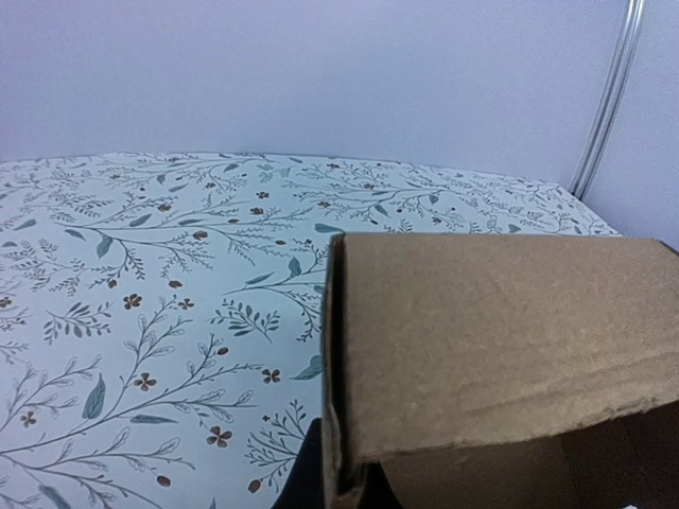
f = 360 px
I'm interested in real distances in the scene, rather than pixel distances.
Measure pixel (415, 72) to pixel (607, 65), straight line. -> Roughly 0.44 m
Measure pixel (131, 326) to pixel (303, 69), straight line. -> Roughly 0.41 m
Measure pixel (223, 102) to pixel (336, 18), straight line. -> Roughly 0.20 m
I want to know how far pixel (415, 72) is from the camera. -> Roughly 0.50 m
